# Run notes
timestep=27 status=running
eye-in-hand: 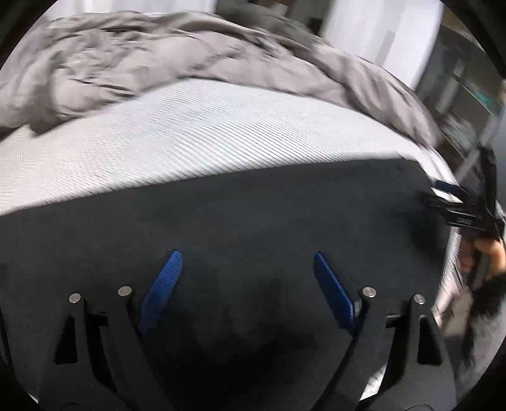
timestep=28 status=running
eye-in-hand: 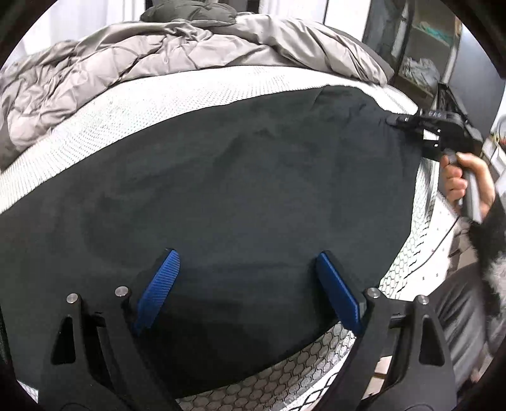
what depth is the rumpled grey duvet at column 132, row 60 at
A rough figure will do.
Looks like 0.40 m.

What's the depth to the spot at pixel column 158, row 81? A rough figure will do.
I'd estimate 0.43 m.

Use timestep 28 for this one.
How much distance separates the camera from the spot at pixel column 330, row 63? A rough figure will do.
Roughly 0.54 m from the viewpoint.

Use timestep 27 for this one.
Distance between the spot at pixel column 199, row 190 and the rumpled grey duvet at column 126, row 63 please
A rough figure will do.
0.48 m

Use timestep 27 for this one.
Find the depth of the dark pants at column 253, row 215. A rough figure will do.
Its depth is about 0.21 m.

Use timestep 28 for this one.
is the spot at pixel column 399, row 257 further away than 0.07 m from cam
Yes

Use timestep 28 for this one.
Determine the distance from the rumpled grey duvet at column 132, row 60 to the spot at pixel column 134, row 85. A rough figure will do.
Best guess: 0.11 m.

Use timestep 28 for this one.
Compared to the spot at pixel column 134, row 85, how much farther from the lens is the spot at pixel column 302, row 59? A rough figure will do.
0.14 m behind.

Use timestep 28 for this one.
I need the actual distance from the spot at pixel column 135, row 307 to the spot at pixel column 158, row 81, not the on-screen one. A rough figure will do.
Roughly 0.57 m in a straight line.

